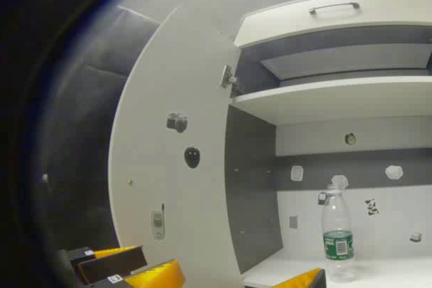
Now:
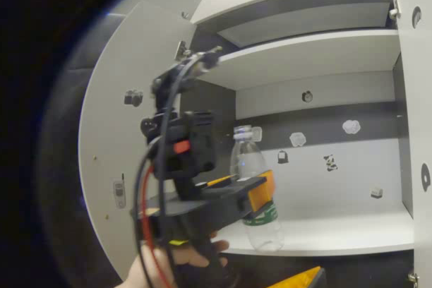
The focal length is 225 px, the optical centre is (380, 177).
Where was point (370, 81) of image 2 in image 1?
[414, 126]
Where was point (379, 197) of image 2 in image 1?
[418, 241]
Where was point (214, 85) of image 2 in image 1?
[255, 118]
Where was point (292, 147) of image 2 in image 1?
[334, 189]
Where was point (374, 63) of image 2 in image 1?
[419, 108]
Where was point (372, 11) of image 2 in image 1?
[418, 52]
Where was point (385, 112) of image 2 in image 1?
[427, 158]
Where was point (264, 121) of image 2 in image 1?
[305, 161]
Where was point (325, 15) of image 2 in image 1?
[369, 54]
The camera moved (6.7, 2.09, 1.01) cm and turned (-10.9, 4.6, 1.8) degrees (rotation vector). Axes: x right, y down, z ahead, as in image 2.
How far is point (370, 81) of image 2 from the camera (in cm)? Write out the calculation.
Match in image 1: (414, 126)
Lens distortion: too large to triangulate
Depth by eye ≈ 58.6 cm
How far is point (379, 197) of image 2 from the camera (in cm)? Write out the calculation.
Match in image 1: (418, 241)
Lens distortion: too large to triangulate
Depth by eye ≈ 63.0 cm
